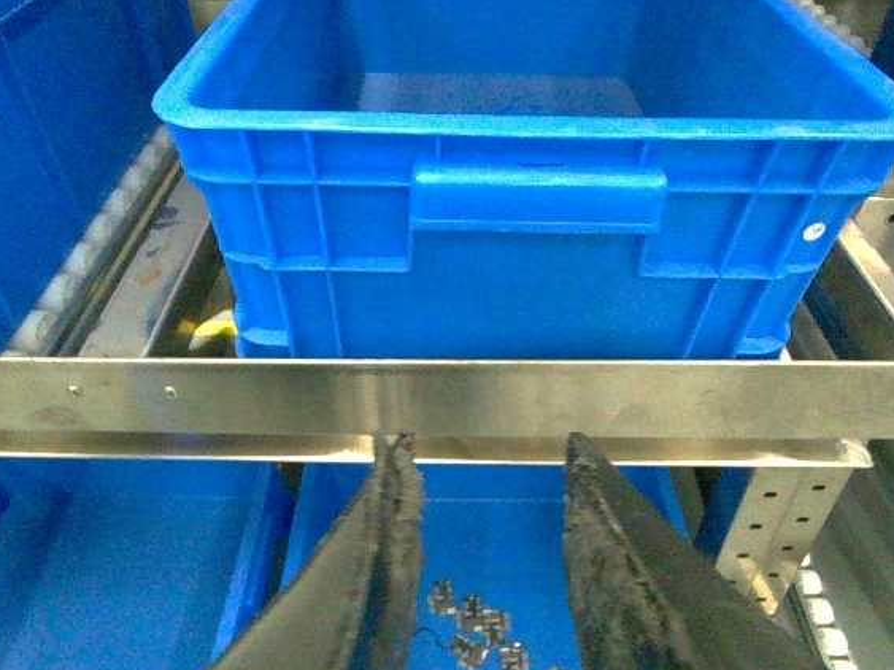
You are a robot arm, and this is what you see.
The Euclidean distance from the gripper fingertips to the blue box at x=481, y=138 is 7.1 inches.
